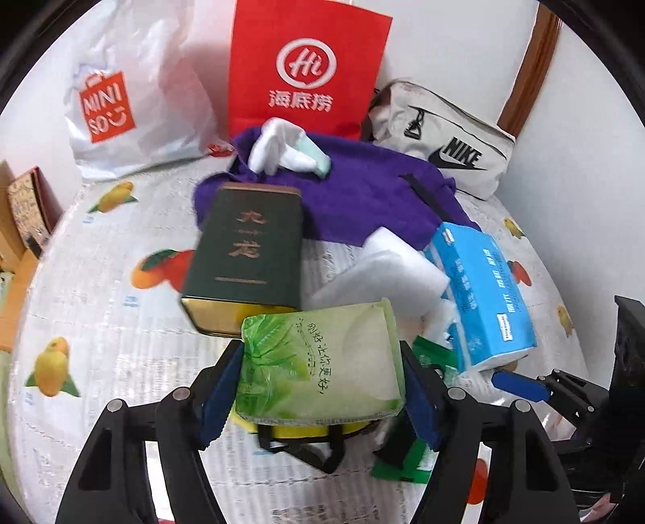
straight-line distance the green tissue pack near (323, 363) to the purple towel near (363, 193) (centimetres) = 28
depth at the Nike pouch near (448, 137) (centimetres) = 36
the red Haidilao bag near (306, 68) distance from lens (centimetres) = 26
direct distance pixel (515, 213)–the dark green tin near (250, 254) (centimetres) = 76
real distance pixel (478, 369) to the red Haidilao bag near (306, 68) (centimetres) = 44
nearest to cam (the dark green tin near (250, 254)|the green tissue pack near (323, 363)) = green tissue pack
